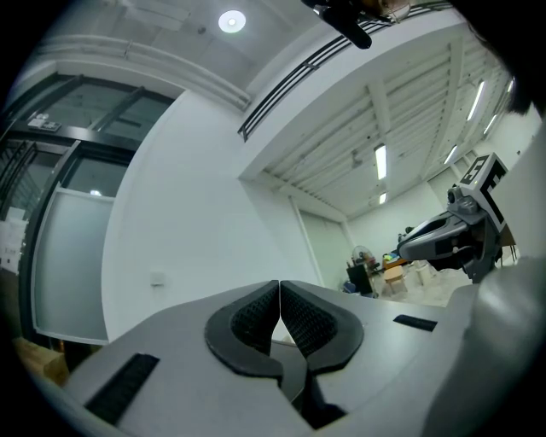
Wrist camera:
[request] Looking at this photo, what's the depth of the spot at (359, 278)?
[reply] 2.28 metres
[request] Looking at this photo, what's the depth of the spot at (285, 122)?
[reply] 1.13 metres
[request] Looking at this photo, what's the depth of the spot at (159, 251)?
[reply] 0.68 metres
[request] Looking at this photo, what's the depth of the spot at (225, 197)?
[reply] 1.31 metres
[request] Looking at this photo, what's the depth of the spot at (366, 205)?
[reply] 4.43 metres
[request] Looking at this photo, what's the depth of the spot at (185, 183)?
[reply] 1.03 metres
